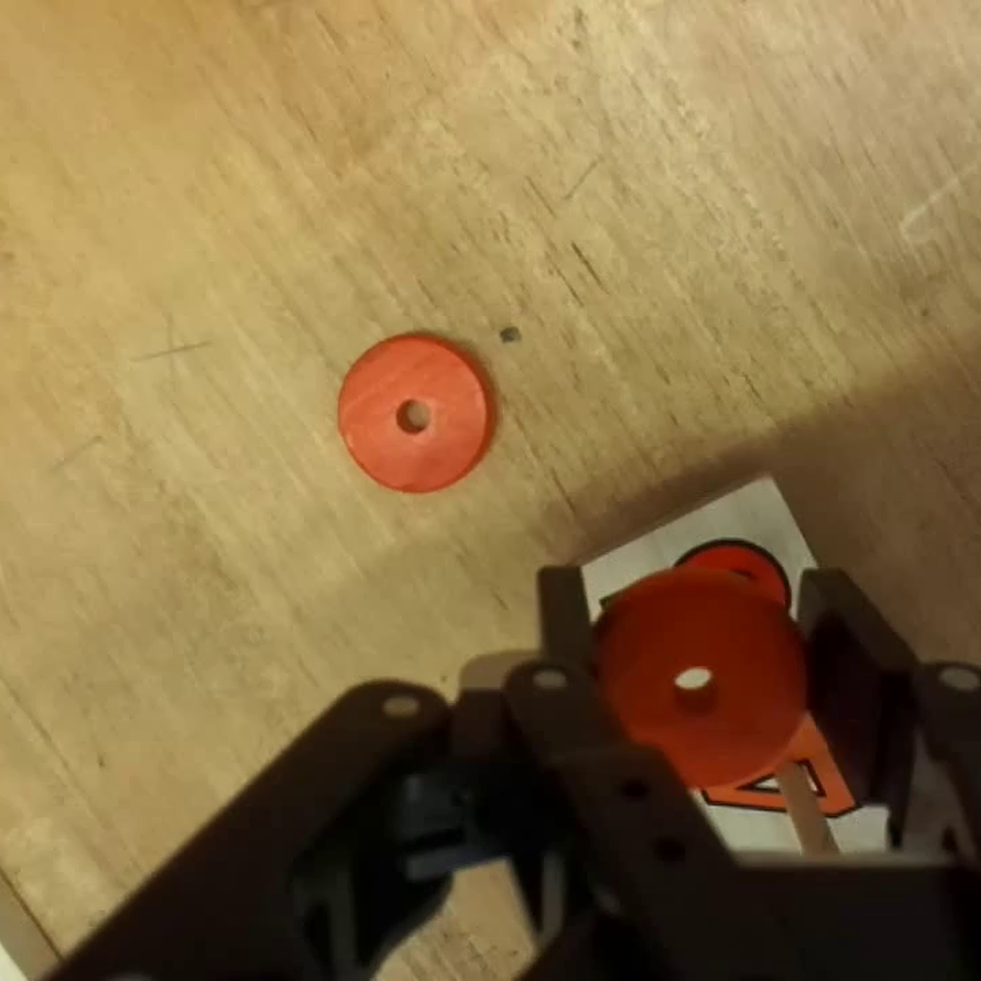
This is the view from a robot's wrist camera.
please estimate depth for the pierced orange disc at (x=417, y=410) ~23.8 cm
I need the width of the pierced orange disc at (x=417, y=410). ~3.6 cm
